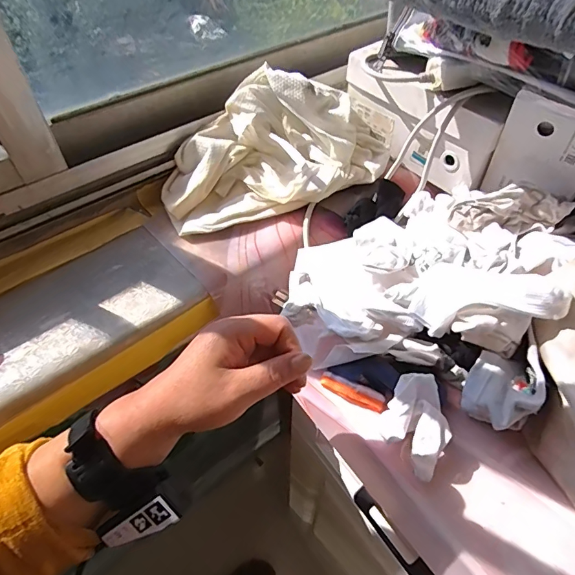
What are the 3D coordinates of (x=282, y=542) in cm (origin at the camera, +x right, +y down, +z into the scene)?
(-1.5, 76.6, 127.3)

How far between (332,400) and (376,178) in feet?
1.093

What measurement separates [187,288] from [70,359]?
0.142 m

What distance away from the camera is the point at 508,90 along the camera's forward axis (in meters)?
0.481

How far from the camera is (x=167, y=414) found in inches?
11.53

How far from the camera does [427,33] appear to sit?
1.722 feet

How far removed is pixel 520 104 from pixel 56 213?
21.90 inches

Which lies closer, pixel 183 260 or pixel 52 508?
pixel 52 508

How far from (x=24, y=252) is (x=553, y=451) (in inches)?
24.22

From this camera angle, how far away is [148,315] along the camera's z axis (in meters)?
0.473

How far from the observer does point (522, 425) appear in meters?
0.408

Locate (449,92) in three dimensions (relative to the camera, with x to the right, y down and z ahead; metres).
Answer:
(0.203, -0.245, 0.534)

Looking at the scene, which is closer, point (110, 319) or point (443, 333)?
point (443, 333)

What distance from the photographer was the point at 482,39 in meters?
0.469

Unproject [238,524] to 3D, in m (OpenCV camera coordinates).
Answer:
(-0.148, 0.714, 1.273)

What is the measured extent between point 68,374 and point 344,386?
0.281 metres

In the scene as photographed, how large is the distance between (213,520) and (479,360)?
3.725 ft

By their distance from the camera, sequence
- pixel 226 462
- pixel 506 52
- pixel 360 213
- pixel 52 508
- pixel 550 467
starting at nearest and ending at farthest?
pixel 52 508
pixel 550 467
pixel 506 52
pixel 360 213
pixel 226 462

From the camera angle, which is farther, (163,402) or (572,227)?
(572,227)

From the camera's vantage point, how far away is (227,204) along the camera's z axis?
22.37 inches

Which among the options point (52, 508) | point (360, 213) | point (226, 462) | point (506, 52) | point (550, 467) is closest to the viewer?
point (52, 508)

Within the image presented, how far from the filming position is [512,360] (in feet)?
1.338

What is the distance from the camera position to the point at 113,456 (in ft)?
0.964
